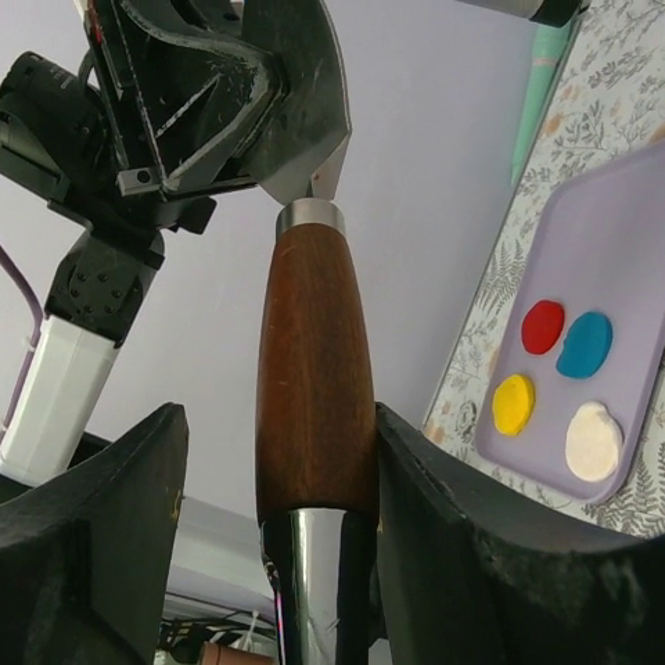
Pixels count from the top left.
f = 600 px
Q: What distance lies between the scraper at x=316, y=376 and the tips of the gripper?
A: Distance from the claw tips to the scraper at x=316, y=376 is estimated at 0.030m.
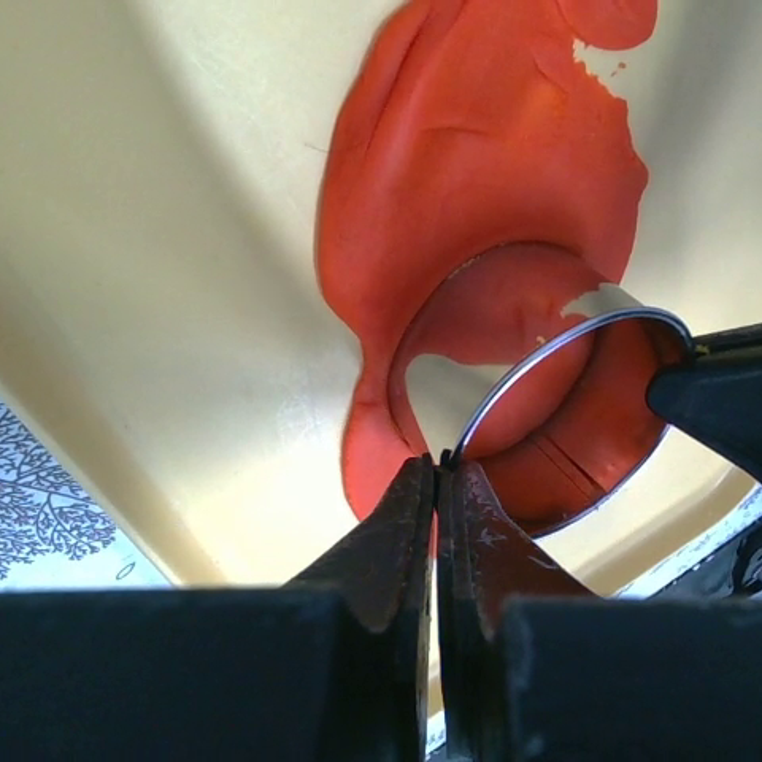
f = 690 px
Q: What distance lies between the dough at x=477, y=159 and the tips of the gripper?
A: Distance from the claw tips to the dough at x=477, y=159 is estimated at 0.066m.
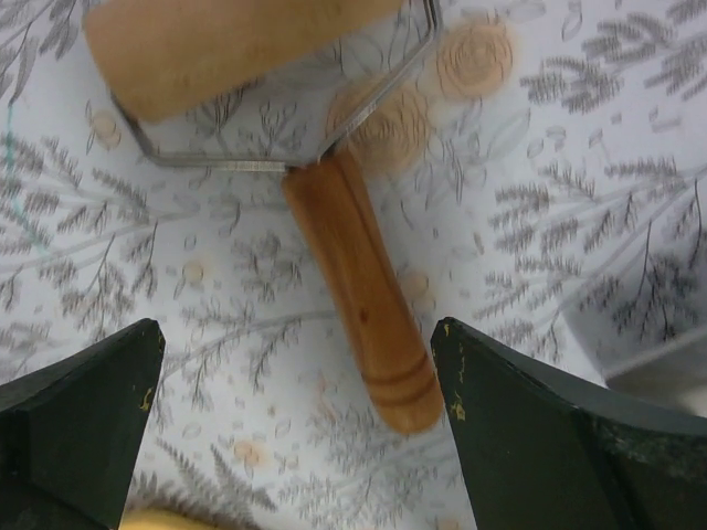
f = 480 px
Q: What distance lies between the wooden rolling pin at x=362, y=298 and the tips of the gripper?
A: Distance from the claw tips to the wooden rolling pin at x=362, y=298 is estimated at 0.037m.
